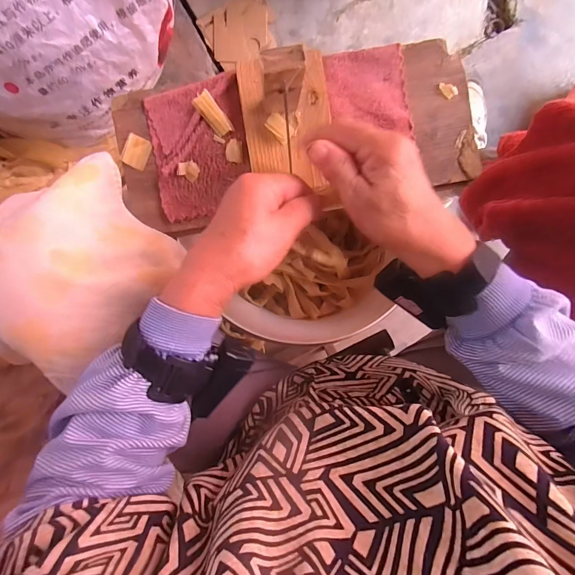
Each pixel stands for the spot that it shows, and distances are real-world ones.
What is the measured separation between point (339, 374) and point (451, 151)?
0.889ft

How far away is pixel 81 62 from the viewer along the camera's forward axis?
47.8cm

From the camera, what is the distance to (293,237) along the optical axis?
10.32 inches

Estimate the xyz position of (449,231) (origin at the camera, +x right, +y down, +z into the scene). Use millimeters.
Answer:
(117, -41, 251)

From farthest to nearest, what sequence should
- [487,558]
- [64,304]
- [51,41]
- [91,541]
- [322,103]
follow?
1. [51,41]
2. [322,103]
3. [64,304]
4. [91,541]
5. [487,558]

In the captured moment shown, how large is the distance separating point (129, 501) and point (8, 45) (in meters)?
0.527

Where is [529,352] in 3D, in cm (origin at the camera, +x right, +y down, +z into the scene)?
(16.5, 4.4, 23.8)

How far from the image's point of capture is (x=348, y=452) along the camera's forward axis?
9.76 inches

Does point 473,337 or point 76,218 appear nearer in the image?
point 473,337

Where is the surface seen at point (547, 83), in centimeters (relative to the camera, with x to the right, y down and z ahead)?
(49.0, -38.4, 65.5)

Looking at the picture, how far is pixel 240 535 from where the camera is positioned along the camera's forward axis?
19.5 cm

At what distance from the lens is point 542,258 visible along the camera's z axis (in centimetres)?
33.9

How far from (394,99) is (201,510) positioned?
418 mm

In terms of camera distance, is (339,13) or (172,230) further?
(339,13)

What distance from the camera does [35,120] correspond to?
53.7 cm

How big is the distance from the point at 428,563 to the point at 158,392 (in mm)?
191

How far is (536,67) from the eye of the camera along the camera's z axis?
0.657 metres

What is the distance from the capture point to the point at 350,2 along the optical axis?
667 mm

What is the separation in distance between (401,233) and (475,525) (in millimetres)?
173

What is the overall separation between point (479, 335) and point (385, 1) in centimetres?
71.3

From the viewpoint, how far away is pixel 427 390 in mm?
343

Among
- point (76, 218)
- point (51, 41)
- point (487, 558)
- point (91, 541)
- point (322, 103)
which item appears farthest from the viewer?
point (51, 41)

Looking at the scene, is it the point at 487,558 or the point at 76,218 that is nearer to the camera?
the point at 487,558
